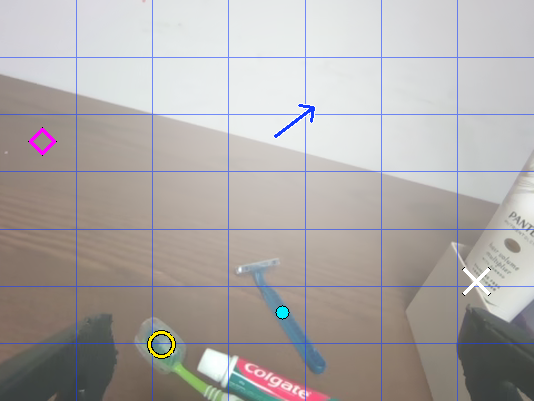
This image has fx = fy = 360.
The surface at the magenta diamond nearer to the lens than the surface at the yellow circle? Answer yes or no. no
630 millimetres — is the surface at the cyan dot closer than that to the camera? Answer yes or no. yes
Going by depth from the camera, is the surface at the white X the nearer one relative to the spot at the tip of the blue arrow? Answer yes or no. yes
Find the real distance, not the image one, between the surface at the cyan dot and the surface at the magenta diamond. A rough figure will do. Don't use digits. three hundred sixty-one millimetres
